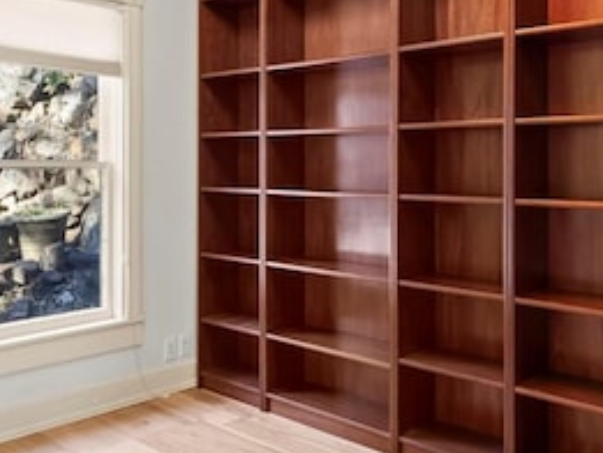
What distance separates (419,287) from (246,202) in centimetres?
140

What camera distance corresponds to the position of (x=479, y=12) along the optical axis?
2.99 meters

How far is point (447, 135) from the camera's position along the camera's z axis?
10.3ft

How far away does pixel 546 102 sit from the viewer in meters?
2.81

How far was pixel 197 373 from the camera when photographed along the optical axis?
4005 millimetres

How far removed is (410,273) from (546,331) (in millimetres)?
596

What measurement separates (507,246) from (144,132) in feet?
6.59

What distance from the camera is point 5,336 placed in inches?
127

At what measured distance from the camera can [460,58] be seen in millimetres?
3058

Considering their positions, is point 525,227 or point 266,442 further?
point 266,442

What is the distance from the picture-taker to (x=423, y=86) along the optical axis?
308 cm

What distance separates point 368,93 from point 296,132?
421 millimetres

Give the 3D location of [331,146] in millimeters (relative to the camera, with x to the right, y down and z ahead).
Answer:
(156, -433, 3611)

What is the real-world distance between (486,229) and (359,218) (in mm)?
694

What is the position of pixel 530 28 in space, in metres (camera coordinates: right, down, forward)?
(0.86, -0.75, 2.54)

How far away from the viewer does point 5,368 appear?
3.18 metres

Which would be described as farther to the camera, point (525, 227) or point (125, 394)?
point (125, 394)

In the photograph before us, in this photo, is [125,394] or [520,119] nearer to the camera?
[520,119]

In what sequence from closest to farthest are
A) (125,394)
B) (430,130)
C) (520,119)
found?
1. (520,119)
2. (430,130)
3. (125,394)

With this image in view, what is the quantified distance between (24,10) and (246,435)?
2.29 metres

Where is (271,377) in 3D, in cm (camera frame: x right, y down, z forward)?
(-16, 78, 365)

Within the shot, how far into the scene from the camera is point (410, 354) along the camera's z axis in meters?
3.09

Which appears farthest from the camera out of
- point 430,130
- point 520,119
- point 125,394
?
point 125,394
